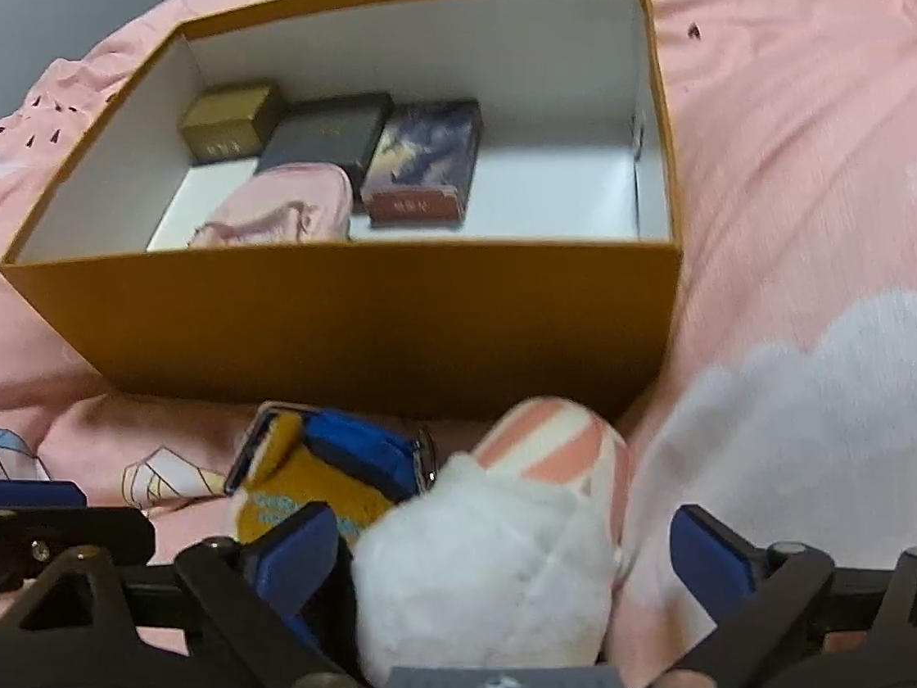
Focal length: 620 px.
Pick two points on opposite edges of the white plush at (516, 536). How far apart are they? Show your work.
Real size: about 8.0 cm
Endpoints: (352, 554), (615, 526)
Size in pixels = sqrt((615 - 352)^2 + (554 - 526)^2) = 264 px
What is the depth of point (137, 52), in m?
0.515
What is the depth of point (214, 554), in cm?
8.5
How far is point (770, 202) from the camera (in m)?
0.206
